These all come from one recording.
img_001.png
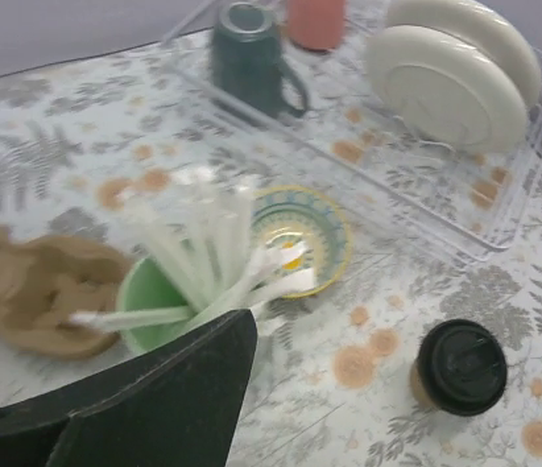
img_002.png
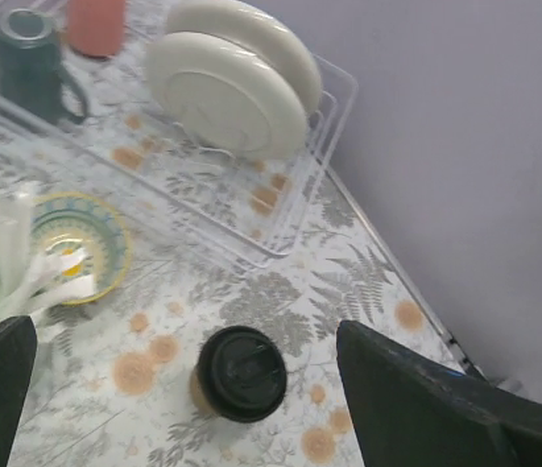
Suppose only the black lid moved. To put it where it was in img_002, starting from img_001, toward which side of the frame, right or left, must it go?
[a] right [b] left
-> [b] left
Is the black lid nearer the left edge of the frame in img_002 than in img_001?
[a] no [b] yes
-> [b] yes
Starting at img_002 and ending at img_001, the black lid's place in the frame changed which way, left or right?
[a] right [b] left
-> [a] right
